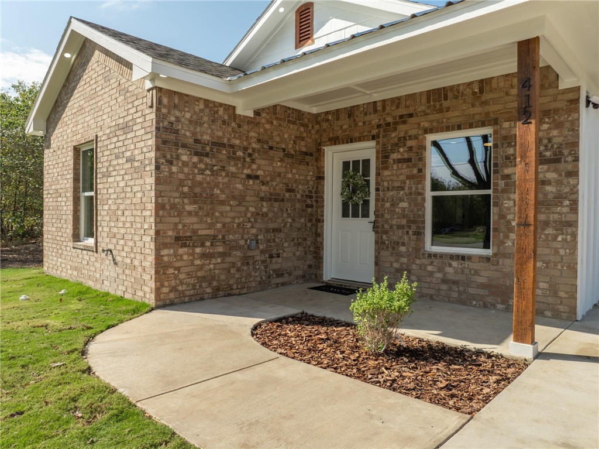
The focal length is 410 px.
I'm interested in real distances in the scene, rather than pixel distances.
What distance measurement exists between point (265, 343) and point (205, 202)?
2.69 meters

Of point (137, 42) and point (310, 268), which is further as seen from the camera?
point (310, 268)

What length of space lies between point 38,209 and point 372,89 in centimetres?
1252

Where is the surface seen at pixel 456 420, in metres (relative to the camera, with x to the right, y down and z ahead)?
(1.00, 1.25, 2.61)

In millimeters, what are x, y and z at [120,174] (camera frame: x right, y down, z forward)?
(-2777, -770, 6328)

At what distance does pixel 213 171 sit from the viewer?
6.25 meters

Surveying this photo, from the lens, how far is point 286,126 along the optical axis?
7418 millimetres

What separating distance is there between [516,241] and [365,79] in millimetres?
2711

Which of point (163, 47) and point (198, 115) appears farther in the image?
point (163, 47)

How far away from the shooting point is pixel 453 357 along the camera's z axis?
382 cm

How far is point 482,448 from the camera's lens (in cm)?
230

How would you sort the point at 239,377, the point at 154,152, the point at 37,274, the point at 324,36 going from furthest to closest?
the point at 37,274 → the point at 324,36 → the point at 154,152 → the point at 239,377

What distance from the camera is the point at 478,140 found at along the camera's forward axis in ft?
19.4

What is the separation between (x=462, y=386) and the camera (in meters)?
3.17

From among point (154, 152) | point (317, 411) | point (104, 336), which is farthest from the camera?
point (154, 152)

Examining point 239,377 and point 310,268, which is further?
point 310,268

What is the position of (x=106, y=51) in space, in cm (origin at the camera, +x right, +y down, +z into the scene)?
(-318, -285, 674)

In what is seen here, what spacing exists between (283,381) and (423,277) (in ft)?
12.3

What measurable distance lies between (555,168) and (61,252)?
8.54 m

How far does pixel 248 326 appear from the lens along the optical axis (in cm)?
477

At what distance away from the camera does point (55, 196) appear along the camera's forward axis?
8219 mm

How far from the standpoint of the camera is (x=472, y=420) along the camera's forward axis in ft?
8.62

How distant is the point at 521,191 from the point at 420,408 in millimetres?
2164
